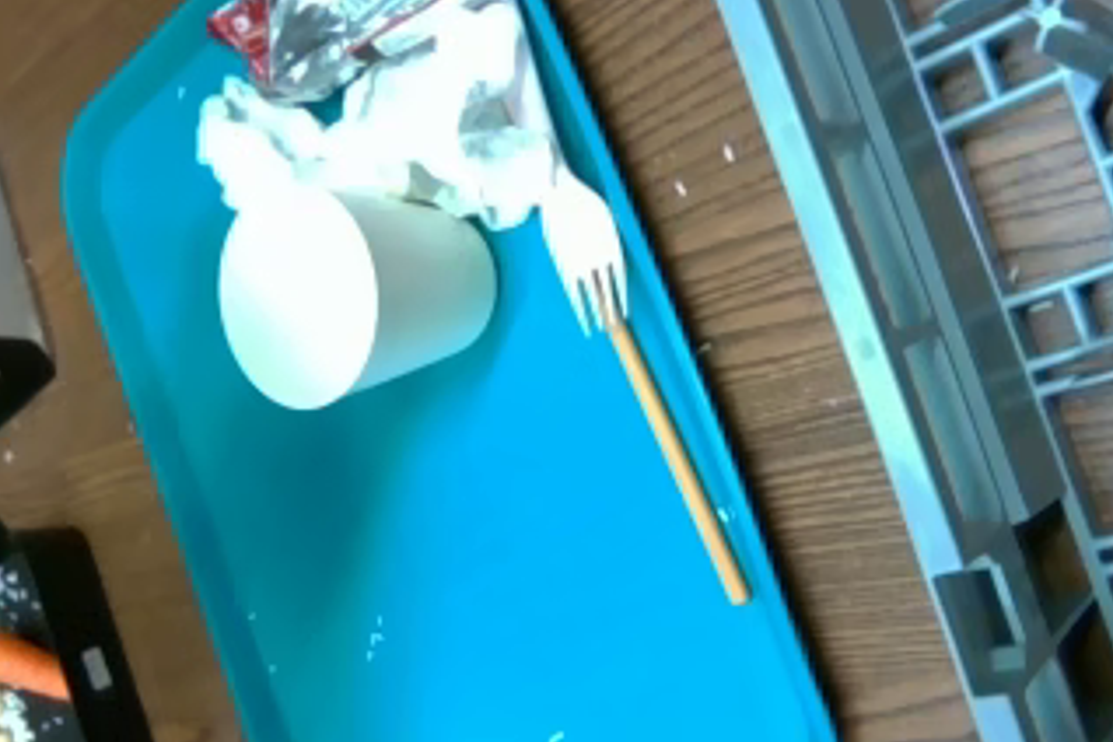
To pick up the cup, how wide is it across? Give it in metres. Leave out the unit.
0.064

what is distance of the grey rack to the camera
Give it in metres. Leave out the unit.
0.276

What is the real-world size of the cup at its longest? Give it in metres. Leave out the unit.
0.100

